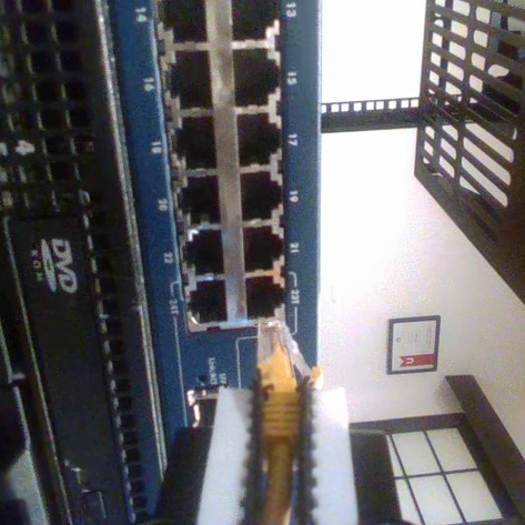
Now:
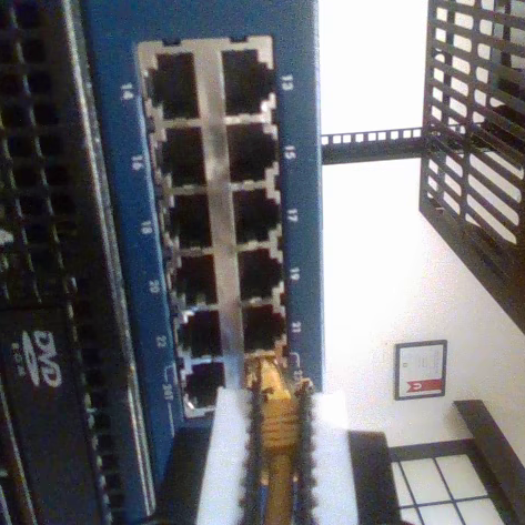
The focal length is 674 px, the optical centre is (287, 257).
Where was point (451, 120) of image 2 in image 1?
[448, 84]
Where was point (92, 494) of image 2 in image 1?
[103, 397]
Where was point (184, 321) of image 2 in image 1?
[189, 239]
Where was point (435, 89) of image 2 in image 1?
[433, 54]
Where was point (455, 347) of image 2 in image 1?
[448, 323]
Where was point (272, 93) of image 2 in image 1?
[276, 20]
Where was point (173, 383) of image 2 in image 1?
[179, 298]
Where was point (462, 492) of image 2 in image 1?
[451, 464]
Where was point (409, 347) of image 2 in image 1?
[402, 323]
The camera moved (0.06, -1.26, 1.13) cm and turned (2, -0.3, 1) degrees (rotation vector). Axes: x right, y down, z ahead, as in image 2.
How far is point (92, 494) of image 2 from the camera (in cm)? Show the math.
Match in image 1: (103, 397)
Lens distortion: small
Without the rotation = (103, 397) rotated by (-2, 0.3, -1) degrees = (108, 425)
Disparity in y = 425 - 494 = -69 px
Pixels from centre = 425 - 257 = 168 px
Depth = (focal length * move down - pixels from centre * move ahead) / disparity = (674 * (-1.26) - 168 * 1.13) / (-69) = (-849.24 - 189.84) / (-69) = -1039.08 / (-69) = 15.1 cm
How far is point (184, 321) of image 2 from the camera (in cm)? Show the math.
Match in image 1: (189, 239)
Lens distortion: small
Without the rotation = (189, 239) rotated by (-2, 0.3, -1) degrees = (193, 264)
Disparity in y = 264 - 321 = -57 px
Pixels from centre = 264 - 257 = 7 px
Depth = (focal length * move down - pixels from centre * move ahead) / disparity = (674 * (-1.26) - 7 * 1.13) / (-57) = (-849.24 - 7.91) / (-57) = -857.15 / (-57) = 15.0 cm
